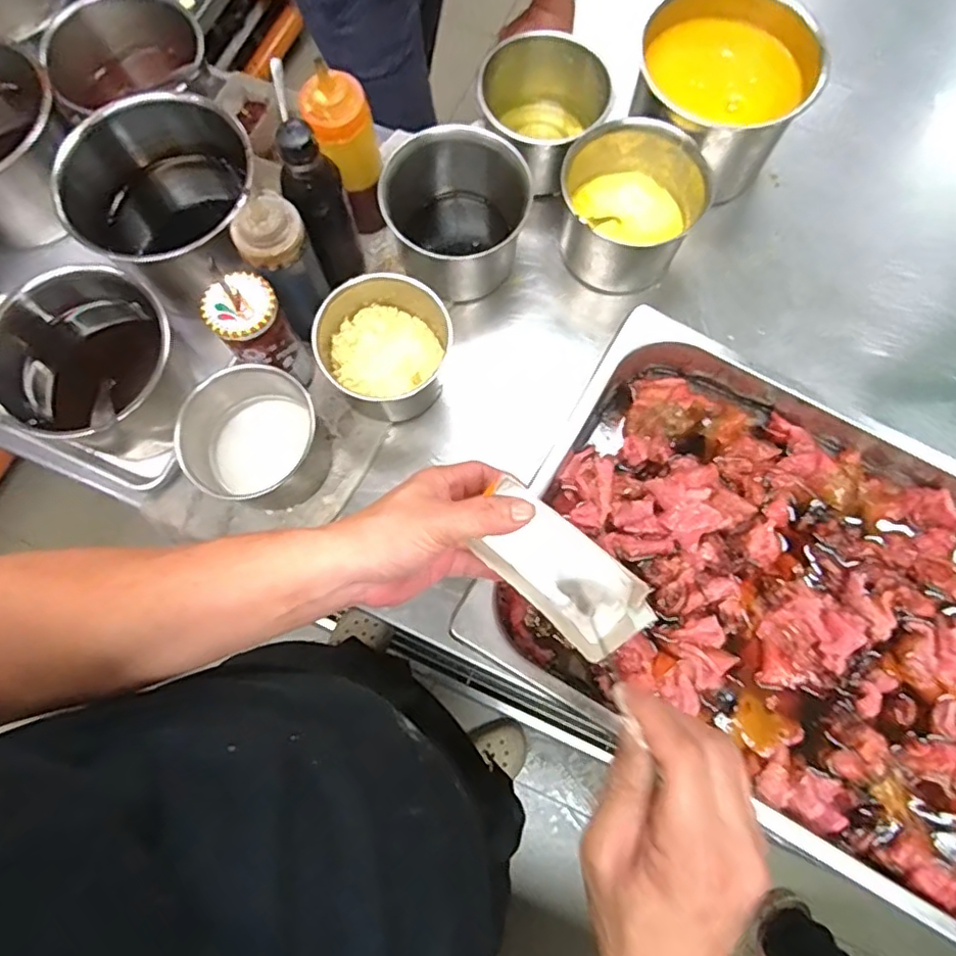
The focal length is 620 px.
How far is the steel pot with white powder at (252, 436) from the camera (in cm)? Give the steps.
Edges: (173, 440), (331, 440)
True span: about 14.8 cm
Apparent span = 331 - 173 = 158 px
Distance from the camera = focal length * true span / apparent span = 620 * 14.8 / 158 = 58.1 cm
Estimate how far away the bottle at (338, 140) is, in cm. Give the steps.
Edges: (309, 78), (383, 226)
True span: about 16.0 cm
Apparent span = sqrt((383 - 309)^2 + (226 - 78)^2) = 165 px
Distance from the camera = focal length * true span / apparent span = 620 * 16.0 / 165 = 60.1 cm
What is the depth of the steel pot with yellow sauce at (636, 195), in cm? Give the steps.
Edges: (635, 117), (635, 293)
True span: about 18.2 cm
Apparent span = 293 - 117 = 176 px
Distance from the camera = focal length * true span / apparent span = 620 * 18.2 / 176 = 64.1 cm
